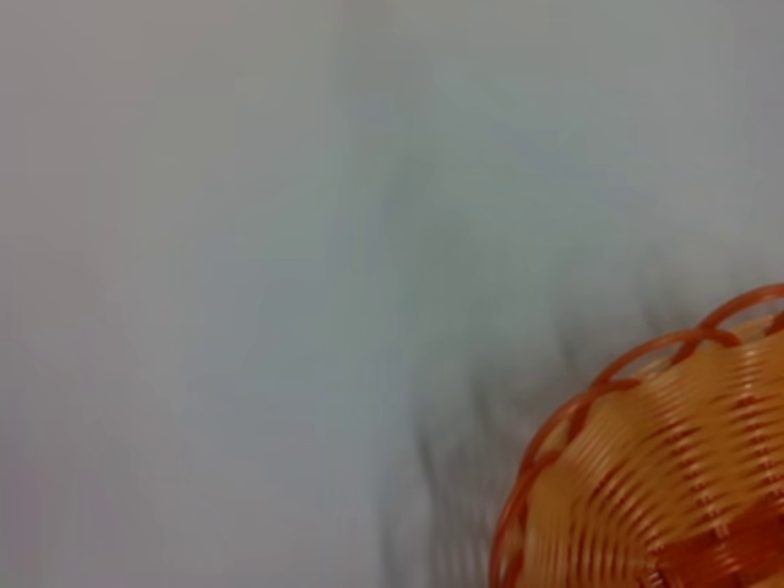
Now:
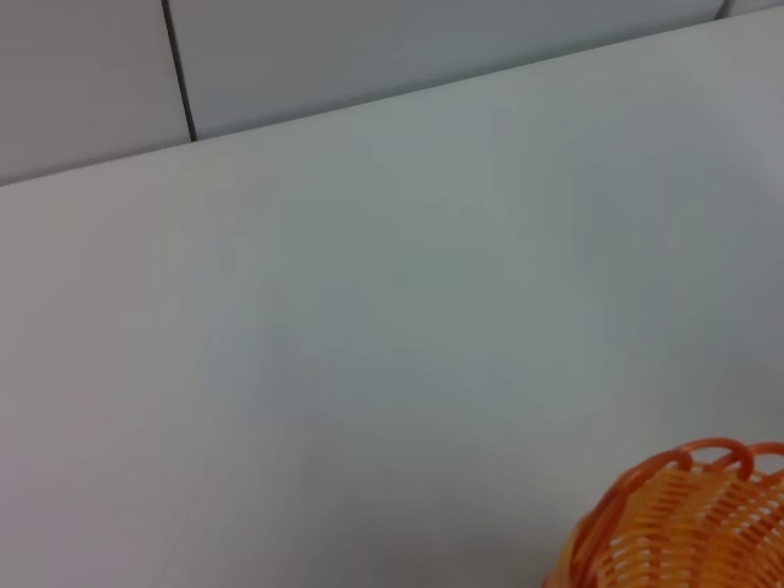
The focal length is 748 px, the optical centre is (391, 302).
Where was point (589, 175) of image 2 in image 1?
out of view
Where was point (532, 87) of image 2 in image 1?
out of view
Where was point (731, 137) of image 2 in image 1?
out of view
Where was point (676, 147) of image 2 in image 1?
out of view
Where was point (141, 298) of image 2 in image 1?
out of view
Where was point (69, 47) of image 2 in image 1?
out of view
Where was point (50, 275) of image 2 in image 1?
out of view
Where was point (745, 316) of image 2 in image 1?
out of view
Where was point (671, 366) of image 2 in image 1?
out of view
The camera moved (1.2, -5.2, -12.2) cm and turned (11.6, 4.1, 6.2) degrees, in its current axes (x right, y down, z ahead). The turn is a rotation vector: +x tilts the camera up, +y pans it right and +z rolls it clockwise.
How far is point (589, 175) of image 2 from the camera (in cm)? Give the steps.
Match in image 1: out of view, so can't triangulate
Depth by eye ≈ 44.5 cm
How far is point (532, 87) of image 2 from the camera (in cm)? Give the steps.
Match in image 1: out of view, so can't triangulate
Depth by eye ≈ 48.1 cm
